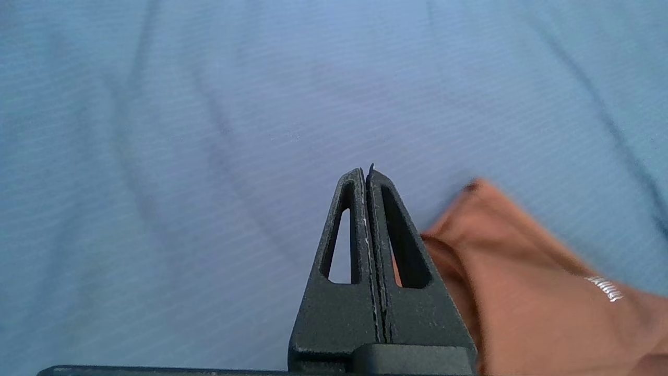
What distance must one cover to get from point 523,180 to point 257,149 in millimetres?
226

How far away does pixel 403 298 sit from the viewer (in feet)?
0.26

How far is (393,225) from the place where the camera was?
10.3 cm

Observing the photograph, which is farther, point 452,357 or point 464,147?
point 464,147

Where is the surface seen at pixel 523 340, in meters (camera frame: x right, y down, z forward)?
(0.114, 0.088, 0.204)

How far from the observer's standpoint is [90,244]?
7.56 inches

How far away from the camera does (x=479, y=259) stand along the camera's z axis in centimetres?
21.6

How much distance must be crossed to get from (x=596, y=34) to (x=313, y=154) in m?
0.42

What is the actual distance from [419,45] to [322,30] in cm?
10.1

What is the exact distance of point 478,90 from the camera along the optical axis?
1.095 ft

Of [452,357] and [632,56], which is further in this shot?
[632,56]

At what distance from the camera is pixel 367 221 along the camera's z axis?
0.325 feet

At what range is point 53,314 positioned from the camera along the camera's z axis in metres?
0.17

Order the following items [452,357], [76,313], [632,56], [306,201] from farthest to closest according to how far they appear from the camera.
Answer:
1. [632,56]
2. [306,201]
3. [76,313]
4. [452,357]

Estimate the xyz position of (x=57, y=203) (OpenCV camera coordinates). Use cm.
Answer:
(-16.2, 0.6, 19.6)

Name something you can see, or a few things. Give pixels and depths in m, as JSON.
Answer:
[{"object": "shorts", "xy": [522, 282], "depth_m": 0.217}]

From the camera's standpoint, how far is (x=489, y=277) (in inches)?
8.30

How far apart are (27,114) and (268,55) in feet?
0.56
